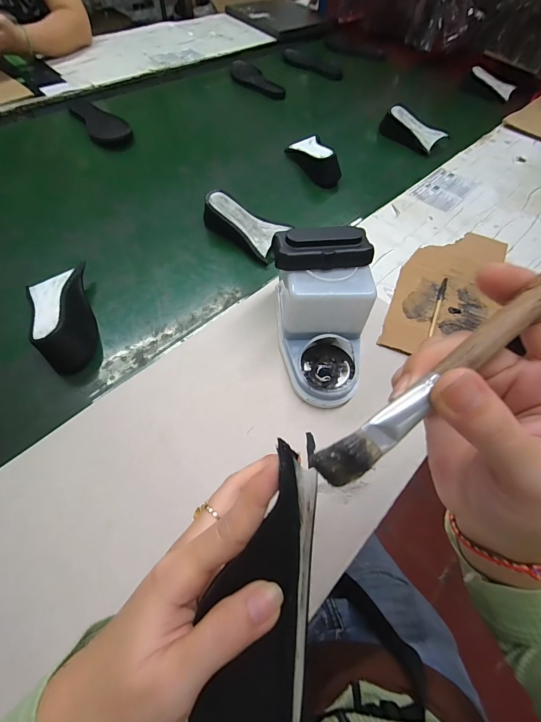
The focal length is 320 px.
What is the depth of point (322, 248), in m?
0.340
